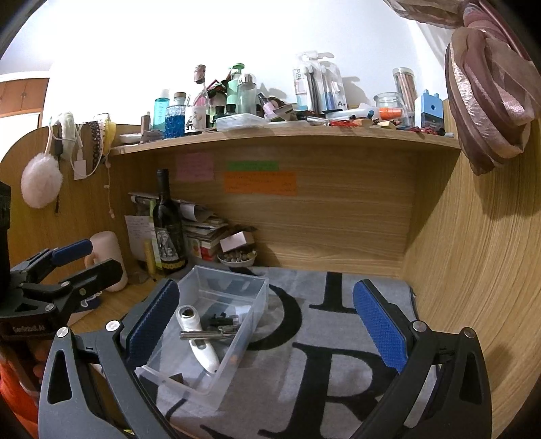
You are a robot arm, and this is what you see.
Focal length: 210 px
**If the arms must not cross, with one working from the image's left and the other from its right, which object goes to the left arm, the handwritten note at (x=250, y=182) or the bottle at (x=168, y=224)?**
the bottle

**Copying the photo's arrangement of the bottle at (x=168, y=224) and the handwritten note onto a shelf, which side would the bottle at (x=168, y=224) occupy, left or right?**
left

